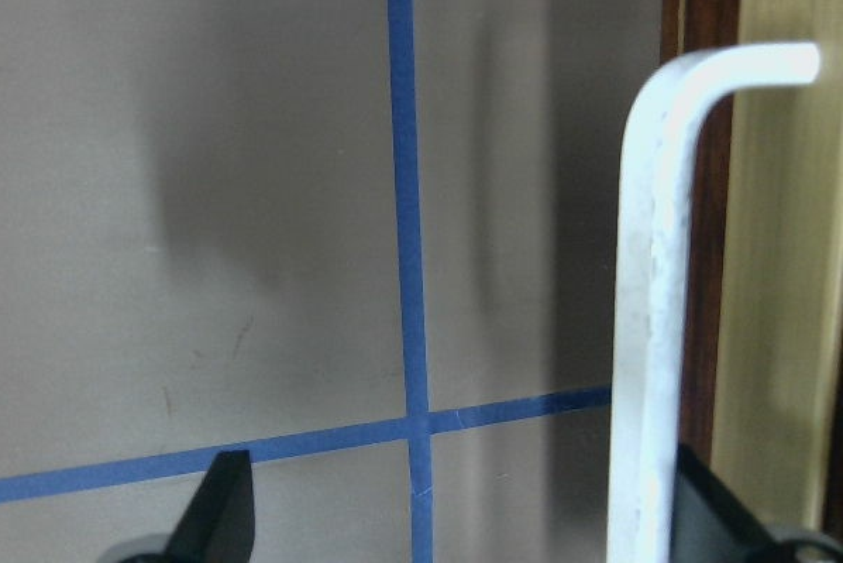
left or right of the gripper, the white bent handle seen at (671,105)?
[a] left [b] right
[b] right
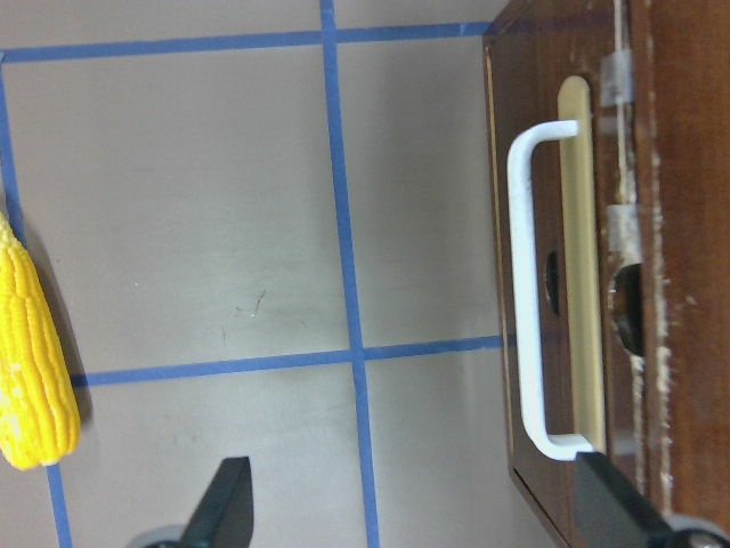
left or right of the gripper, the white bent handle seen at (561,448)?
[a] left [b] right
[b] right
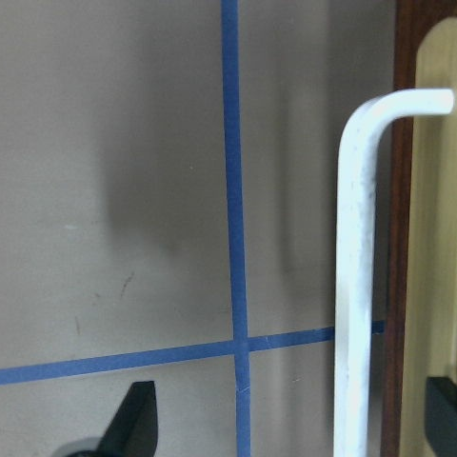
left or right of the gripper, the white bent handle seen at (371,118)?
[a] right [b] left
[a] right
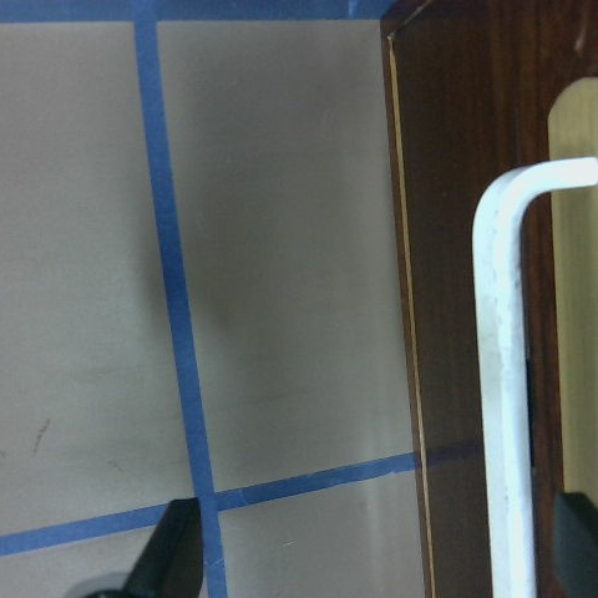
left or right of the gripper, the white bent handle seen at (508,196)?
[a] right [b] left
[a] right
